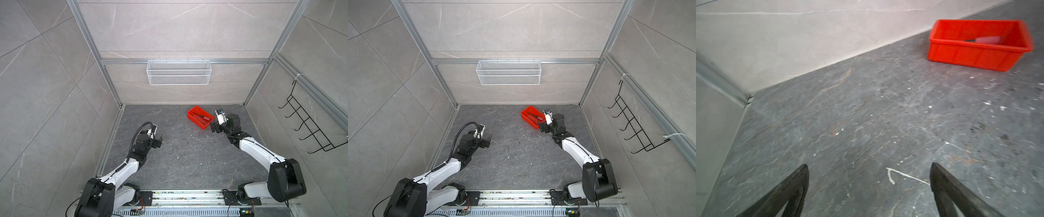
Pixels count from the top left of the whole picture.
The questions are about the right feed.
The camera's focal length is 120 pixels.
Determine the axial distance between the fingertips and the bin at (974, 56).
251 mm

Up or down from the gripper's aim in the wrist cam: how far to the bin at (974, 56)?
54 mm up

L/R offset to the bin at (974, 56) from the tips?
261 mm right

